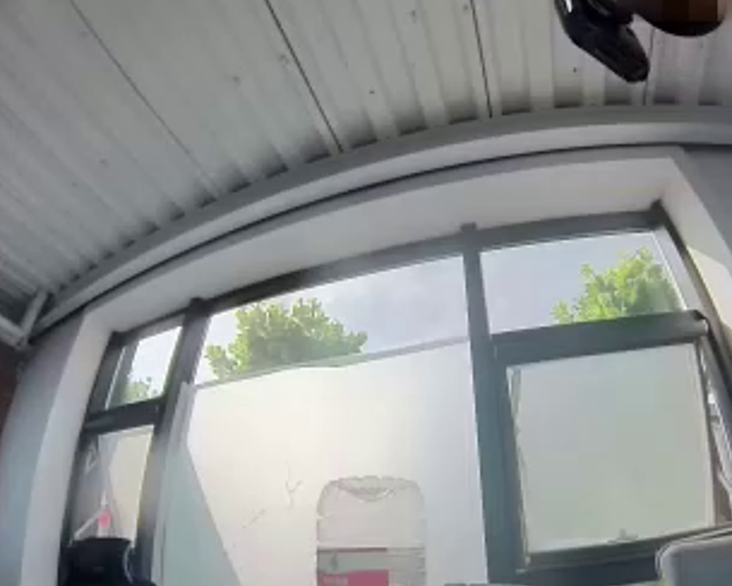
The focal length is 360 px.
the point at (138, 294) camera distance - 90.8 inches
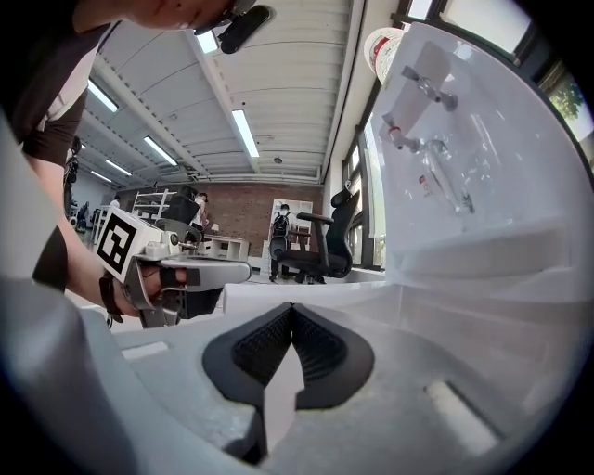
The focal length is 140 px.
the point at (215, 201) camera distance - 154.9 inches
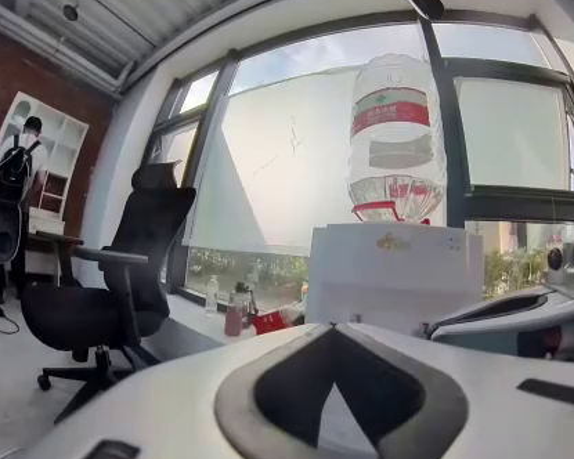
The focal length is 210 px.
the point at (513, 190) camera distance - 22.1 inches
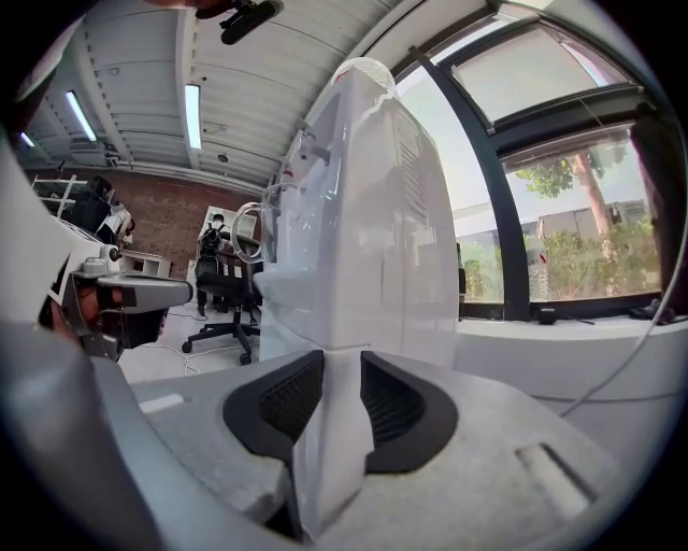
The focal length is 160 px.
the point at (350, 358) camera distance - 4.7 inches
